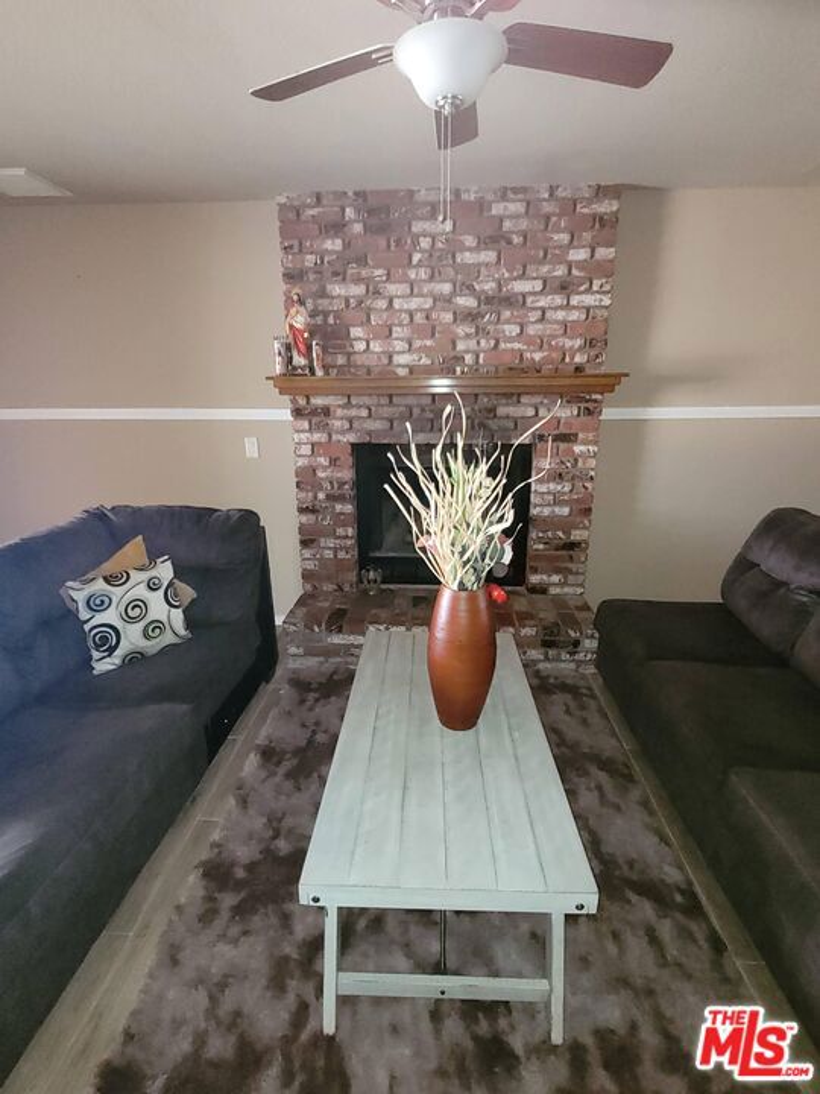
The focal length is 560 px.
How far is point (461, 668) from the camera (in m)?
1.534
